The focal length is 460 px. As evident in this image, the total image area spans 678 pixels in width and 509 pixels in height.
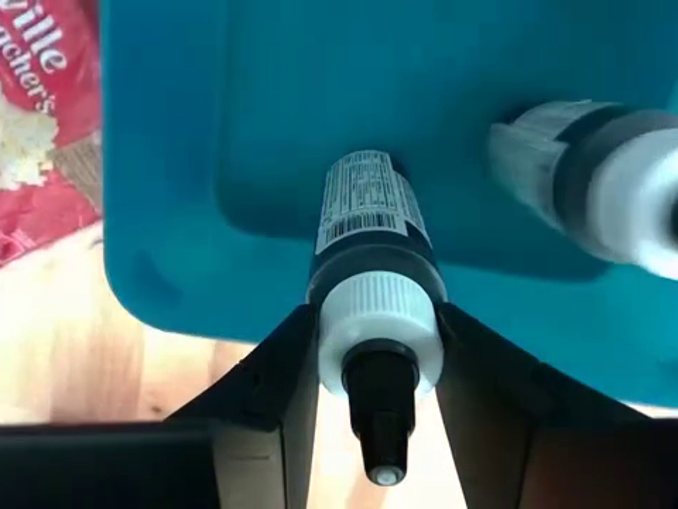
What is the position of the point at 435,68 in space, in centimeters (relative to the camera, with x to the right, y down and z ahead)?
(3.5, -6.8, 16.5)

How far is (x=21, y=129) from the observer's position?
165 mm

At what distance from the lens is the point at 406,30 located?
0.162 m

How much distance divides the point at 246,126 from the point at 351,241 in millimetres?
92

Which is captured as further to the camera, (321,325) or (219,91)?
(219,91)

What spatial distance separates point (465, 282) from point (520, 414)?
4.59 inches

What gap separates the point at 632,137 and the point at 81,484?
0.103 metres

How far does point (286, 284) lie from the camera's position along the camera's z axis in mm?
158

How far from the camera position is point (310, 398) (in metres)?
0.083

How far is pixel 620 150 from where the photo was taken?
8.8 centimetres

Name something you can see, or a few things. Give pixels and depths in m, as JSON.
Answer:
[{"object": "popcorn packet", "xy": [6, 115], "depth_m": 0.165}, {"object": "small bottle", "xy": [369, 283], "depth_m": 0.094}]

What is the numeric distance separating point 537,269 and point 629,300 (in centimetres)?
3.4

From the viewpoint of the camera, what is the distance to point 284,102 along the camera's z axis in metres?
0.173

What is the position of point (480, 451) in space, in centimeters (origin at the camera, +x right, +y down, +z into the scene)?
(2.4, 3.4, 7.8)

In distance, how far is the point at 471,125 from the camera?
17.1 cm

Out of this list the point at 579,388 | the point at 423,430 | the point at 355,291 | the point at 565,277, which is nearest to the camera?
the point at 579,388

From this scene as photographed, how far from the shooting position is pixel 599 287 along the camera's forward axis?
0.605ft

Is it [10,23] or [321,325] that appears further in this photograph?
[10,23]
